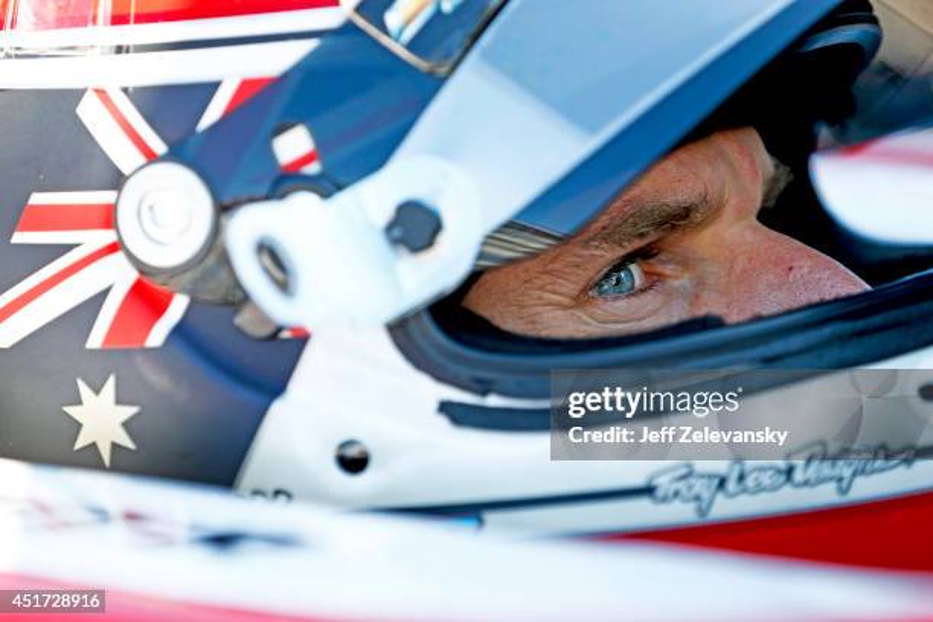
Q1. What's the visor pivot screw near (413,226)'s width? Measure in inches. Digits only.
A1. 0.5

